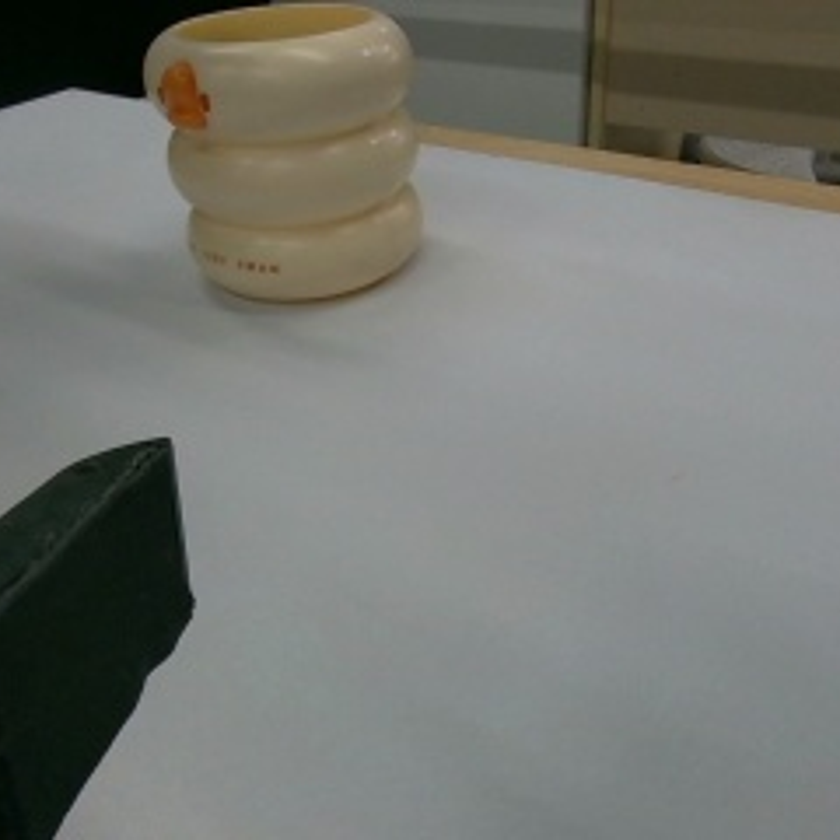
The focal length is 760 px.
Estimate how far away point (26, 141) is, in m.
0.52
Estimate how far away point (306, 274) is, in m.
0.30
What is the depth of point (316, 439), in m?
0.24
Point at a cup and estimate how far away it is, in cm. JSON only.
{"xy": [285, 148], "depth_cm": 27.9}
